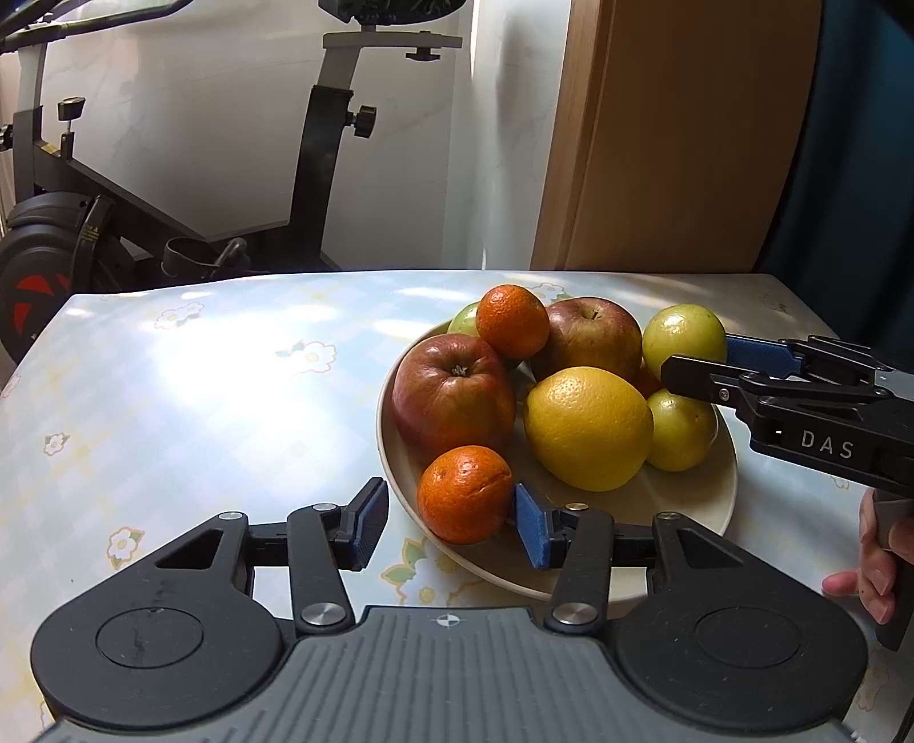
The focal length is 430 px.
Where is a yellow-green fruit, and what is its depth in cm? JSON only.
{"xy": [588, 427], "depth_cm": 17.4}
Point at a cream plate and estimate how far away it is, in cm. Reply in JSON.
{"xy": [702, 494], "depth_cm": 19.4}
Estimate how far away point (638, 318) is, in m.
0.33
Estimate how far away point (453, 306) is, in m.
0.32
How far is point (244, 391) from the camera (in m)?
0.24
